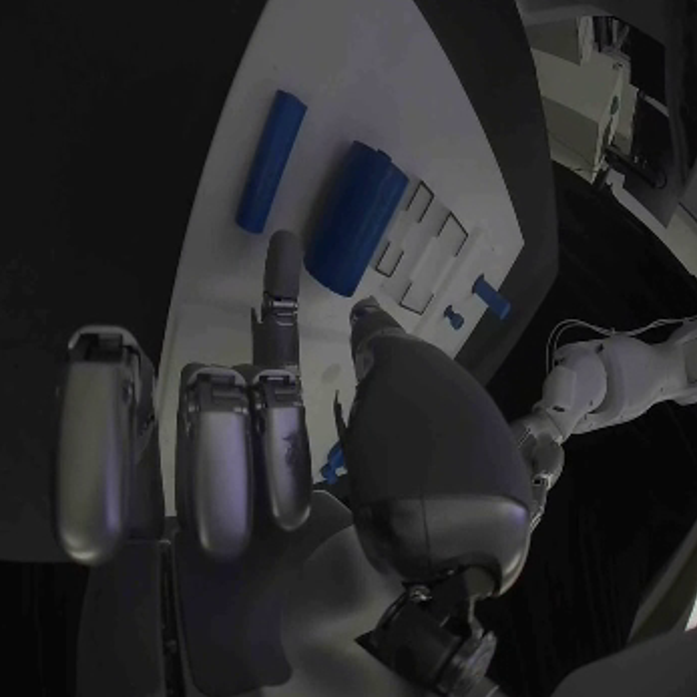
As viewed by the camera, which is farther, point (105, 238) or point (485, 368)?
point (485, 368)

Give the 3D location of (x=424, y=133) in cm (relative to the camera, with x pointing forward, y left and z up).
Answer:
(14.9, -5.2, 10.8)

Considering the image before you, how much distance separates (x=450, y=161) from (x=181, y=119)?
0.176 metres

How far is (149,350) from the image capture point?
0.419ft

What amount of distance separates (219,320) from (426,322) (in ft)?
0.672

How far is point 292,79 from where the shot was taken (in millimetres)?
94

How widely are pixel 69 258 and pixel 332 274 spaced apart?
0.131m

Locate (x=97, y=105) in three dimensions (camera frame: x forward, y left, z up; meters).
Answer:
(0.056, 0.092, 0.075)

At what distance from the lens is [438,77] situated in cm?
13.1

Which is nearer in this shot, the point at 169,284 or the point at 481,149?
the point at 169,284

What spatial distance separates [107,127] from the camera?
0.207ft

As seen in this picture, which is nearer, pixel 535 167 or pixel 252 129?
pixel 252 129

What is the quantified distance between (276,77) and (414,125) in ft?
0.296

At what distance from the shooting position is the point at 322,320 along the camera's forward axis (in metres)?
0.191

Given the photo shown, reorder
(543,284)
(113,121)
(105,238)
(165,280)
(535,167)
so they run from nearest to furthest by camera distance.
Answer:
1. (113,121)
2. (105,238)
3. (165,280)
4. (535,167)
5. (543,284)

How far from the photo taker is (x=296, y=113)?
0.301 ft

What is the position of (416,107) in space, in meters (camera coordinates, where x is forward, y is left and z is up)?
(0.136, -0.045, 0.114)

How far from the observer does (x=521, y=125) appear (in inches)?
7.99

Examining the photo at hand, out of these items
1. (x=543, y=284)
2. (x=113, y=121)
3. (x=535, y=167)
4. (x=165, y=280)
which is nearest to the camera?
(x=113, y=121)

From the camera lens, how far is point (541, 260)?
45.0cm

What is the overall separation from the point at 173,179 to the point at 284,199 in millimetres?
55

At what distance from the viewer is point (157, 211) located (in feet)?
0.311

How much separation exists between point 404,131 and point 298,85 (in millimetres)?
72
